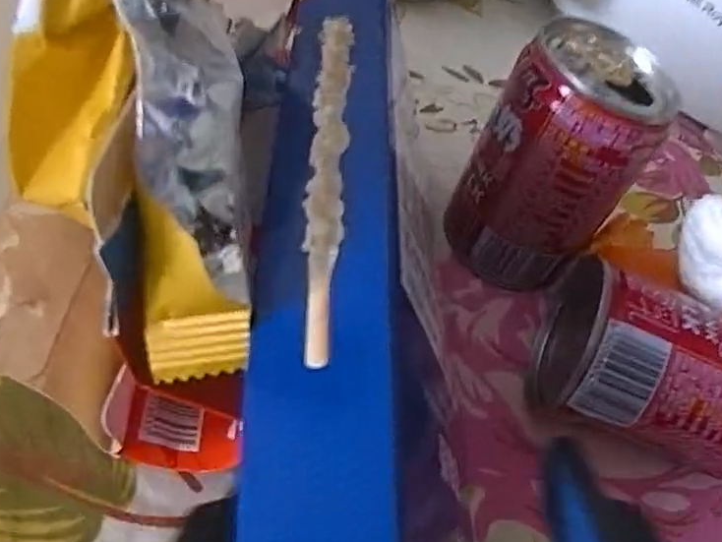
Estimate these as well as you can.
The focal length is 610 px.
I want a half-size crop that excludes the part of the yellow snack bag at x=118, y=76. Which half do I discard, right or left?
left
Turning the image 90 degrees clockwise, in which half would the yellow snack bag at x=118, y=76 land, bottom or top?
top
